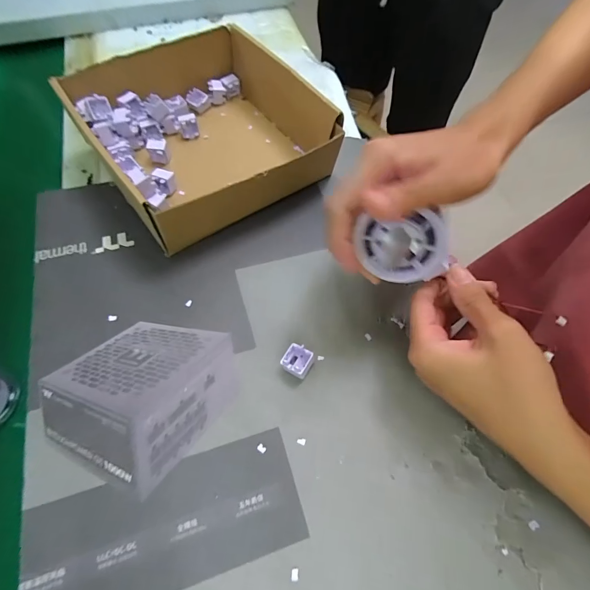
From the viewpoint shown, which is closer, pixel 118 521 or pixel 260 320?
pixel 118 521

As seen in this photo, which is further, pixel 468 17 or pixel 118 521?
pixel 468 17

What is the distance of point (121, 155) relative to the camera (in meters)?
0.347

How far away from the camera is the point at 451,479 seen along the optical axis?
238 millimetres

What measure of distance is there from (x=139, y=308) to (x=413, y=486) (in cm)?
25.1

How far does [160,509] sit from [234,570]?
6.0cm

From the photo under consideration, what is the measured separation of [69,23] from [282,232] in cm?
45.7

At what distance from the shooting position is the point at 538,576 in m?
0.214

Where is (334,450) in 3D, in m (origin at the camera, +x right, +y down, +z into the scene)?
(0.028, 0.113, 0.250)

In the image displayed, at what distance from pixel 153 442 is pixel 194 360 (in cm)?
6.4

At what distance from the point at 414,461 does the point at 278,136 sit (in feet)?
1.188

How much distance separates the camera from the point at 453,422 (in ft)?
0.843

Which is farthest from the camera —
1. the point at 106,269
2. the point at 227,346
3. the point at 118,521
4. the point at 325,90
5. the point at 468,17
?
the point at 468,17

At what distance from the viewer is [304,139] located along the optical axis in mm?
380

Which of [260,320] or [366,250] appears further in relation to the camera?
[260,320]

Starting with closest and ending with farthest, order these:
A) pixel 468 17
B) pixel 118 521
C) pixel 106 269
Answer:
pixel 118 521
pixel 106 269
pixel 468 17

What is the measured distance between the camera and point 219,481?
236mm

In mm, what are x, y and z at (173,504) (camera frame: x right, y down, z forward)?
(-80, 137, 226)

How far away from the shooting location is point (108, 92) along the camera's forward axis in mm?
364

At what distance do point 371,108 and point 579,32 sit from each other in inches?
26.11

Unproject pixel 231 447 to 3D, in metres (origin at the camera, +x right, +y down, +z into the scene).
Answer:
(-0.045, 0.109, 0.247)

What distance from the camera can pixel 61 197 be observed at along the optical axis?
0.346 meters

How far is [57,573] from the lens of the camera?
20.5 centimetres
